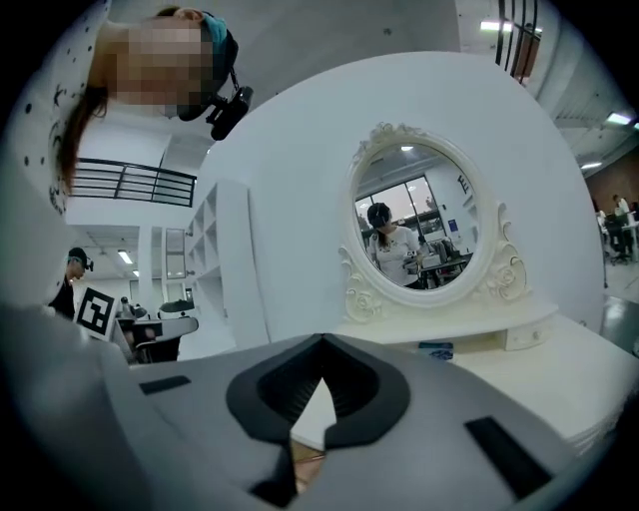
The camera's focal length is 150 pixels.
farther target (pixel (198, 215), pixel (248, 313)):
Pixel (198, 215)
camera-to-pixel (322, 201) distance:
69.7 centimeters
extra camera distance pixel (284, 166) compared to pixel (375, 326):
34.3 centimeters
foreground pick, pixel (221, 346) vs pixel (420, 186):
Pixel (420, 186)
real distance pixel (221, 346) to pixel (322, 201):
104.3 centimeters
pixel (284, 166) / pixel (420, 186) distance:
78.4 centimeters
